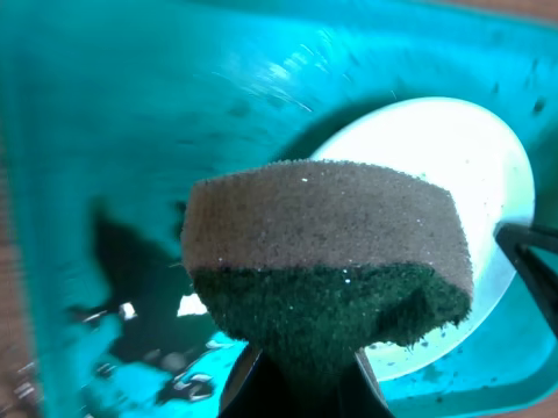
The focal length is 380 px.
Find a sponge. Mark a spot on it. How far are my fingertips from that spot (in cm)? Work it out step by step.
Where the fingertips would meet: at (301, 343), depth ≈ 9.5 cm
Sponge: at (326, 257), depth ≈ 6.1 cm
Ahead = object depth - fingertip depth = 6.1 - 9.5 = -3.4 cm
Right of the fingertips ≈ 0.4 cm
Down from the fingertips ≈ -2.6 cm
Straight-line distance = sqrt(ahead^2 + right^2 + down^2) = sqrt((-3.4)^2 + 0.4^2 + (-2.6)^2) = 4.3 cm
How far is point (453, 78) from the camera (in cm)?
21.6
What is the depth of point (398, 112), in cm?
20.9
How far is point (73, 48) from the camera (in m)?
0.167
